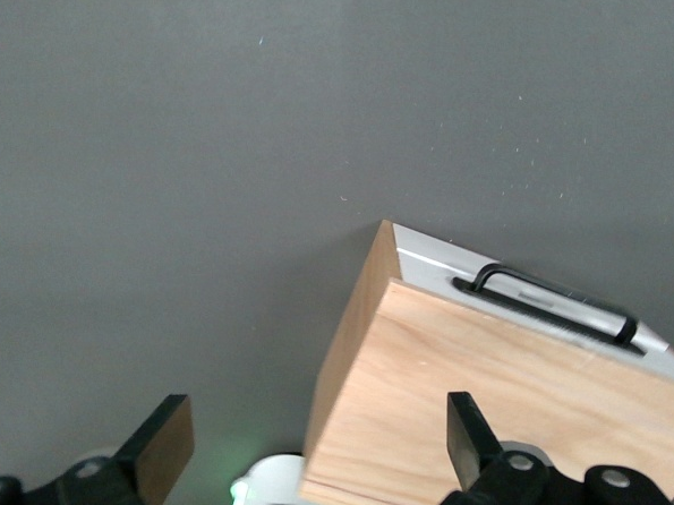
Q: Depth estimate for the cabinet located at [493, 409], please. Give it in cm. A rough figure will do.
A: around 39cm
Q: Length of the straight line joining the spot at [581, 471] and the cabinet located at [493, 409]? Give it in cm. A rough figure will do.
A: around 12cm
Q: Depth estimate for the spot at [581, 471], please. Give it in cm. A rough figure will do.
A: around 41cm
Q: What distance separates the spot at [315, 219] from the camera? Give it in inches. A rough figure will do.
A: around 22in
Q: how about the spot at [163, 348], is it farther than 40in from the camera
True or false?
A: false
